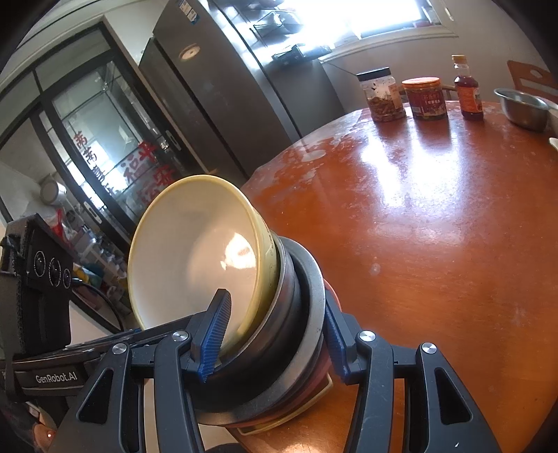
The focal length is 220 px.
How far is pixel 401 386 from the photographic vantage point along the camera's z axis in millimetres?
101

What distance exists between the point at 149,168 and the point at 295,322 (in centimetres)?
170.9

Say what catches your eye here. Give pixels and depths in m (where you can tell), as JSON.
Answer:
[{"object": "yellow bowl", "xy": [195, 254], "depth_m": 0.158}, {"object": "steel bowl", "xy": [521, 108]}, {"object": "fridge", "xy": [227, 87], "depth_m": 0.836}, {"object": "sauce bottle", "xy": [469, 90]}]

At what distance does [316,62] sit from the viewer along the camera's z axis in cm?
97.9

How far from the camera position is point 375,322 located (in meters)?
0.15

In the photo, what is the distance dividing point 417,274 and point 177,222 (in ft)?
0.67

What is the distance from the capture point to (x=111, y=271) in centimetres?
209.5

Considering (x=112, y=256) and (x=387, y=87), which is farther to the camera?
(x=112, y=256)

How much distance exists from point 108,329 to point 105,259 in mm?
1297

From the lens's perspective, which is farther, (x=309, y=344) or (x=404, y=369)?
(x=309, y=344)

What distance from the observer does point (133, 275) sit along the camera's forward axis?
13.3 cm

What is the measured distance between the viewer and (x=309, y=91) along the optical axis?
958 millimetres

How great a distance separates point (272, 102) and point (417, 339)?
0.97m

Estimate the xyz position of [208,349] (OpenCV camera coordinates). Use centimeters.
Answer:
(-2.7, 4.5, 7.5)

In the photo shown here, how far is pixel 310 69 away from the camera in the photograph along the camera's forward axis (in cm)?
94.6

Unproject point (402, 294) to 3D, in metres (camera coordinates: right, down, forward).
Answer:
(0.106, 0.047, 0.152)

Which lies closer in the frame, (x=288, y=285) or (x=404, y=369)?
(x=404, y=369)

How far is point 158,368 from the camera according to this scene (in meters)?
0.06
